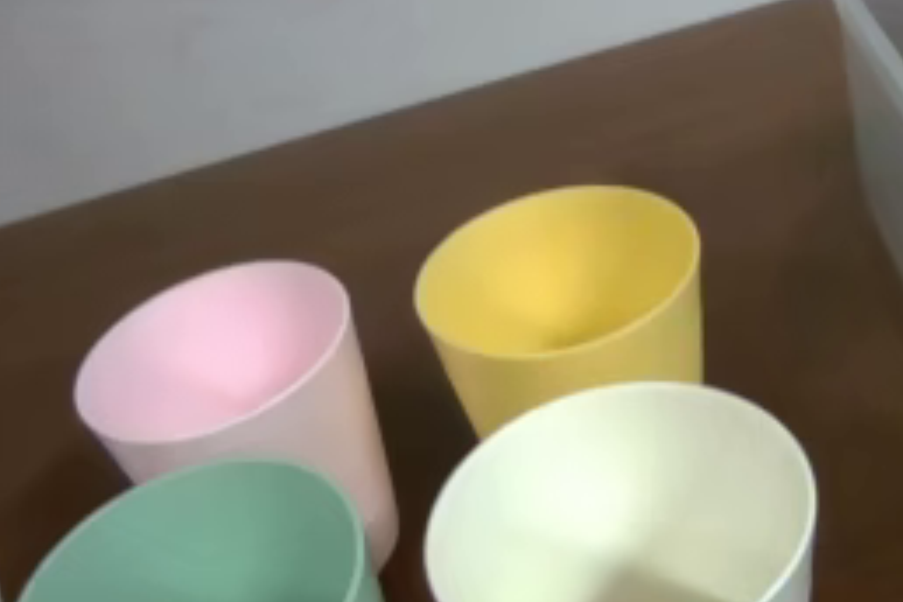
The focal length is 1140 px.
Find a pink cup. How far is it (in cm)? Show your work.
Position in the image: (225, 372)
Edges: (107, 333), (375, 426)
Size in pixels = √((375 - 107)² + (426 - 333)²) = 284 px
Real size ≈ 8.0 cm
Depth = focal length · real size / size in pixels = 1140 · 8.0 / 284 = 32.1 cm
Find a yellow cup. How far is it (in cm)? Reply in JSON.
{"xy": [558, 285], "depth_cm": 33.6}
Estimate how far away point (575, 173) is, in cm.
51.5
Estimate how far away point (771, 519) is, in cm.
24.2
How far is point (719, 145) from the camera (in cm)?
50.6
